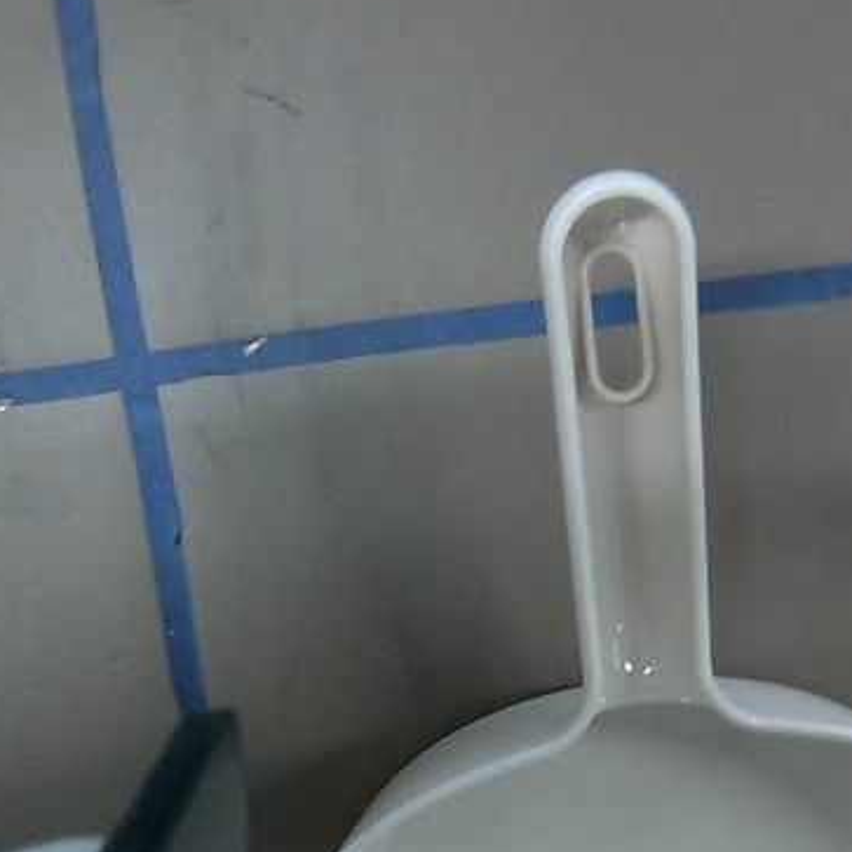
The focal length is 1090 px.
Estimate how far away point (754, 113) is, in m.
0.305
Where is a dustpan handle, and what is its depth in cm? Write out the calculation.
Location: (627, 440)
Edges: (611, 172), (652, 701)
Apparent size = √((652 − 611)² + (701 − 172)²) = 531 px
Physical size ≈ 15.3 cm
Distance = focal length × physical size ÷ apparent size = 1090 × 15.3 ÷ 531 = 31.4 cm
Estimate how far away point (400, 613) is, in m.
0.319
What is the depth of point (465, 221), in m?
0.309
